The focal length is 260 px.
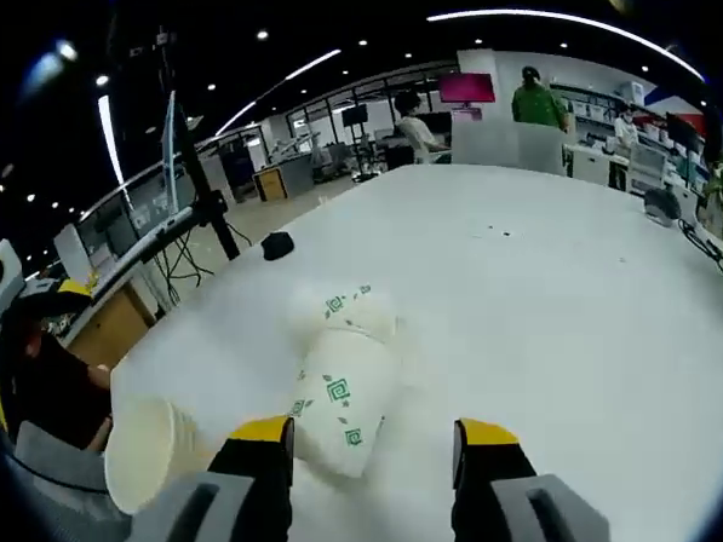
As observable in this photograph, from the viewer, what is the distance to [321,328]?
0.638 feet

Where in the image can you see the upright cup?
(150,450)

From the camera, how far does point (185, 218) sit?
37.6 cm

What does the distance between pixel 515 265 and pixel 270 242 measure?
406mm

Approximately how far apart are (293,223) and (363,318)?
0.491 meters

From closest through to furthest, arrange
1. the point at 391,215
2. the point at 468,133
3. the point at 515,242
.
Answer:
the point at 515,242, the point at 391,215, the point at 468,133

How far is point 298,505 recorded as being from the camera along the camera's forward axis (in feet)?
0.369

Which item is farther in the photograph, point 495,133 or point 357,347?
point 495,133

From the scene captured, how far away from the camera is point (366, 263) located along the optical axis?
362mm

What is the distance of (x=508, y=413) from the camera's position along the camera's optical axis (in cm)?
13.8

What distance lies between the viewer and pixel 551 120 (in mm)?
1358

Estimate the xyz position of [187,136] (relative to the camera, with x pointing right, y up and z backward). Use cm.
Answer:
(-39.0, 31.6, -41.4)

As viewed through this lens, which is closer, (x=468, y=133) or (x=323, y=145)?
(x=468, y=133)

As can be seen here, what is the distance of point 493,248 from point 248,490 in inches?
14.37

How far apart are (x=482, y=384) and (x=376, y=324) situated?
0.097m

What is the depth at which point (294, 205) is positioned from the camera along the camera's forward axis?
399.8 centimetres

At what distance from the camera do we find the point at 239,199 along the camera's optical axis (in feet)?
17.820

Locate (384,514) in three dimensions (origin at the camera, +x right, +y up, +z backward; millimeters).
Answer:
(12, -146, -100)
